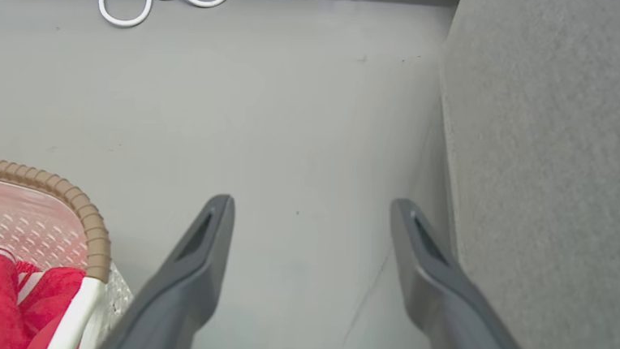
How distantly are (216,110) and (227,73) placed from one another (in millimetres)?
65

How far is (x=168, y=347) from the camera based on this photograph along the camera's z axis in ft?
0.217

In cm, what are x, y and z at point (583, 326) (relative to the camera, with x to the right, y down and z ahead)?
(8.8, 4.9, 12.3)

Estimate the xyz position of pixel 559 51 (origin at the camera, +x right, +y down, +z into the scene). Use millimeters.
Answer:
(103, -51, 162)

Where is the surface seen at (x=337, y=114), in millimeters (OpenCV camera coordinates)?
(32, -72, 474)

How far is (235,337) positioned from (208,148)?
0.206m

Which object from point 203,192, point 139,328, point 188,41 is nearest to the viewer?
point 139,328

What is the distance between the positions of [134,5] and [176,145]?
0.283 meters

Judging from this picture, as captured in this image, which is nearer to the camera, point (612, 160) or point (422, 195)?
point (612, 160)

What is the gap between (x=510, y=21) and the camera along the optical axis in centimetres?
21.2

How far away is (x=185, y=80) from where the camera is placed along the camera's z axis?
1.638ft

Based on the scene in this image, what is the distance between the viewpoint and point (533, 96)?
0.581ft

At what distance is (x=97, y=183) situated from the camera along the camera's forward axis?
1.337ft

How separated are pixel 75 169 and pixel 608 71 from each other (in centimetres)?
45.1

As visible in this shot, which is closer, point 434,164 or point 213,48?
point 434,164

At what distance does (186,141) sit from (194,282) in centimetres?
38.8

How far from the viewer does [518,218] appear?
0.568ft

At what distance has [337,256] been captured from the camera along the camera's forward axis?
0.369 meters

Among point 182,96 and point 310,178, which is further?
point 182,96

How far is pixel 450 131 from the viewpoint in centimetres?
28.5

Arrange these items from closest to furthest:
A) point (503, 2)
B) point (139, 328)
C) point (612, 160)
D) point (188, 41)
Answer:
point (139, 328), point (612, 160), point (503, 2), point (188, 41)

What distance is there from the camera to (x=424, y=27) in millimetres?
578

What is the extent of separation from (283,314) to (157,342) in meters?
0.287
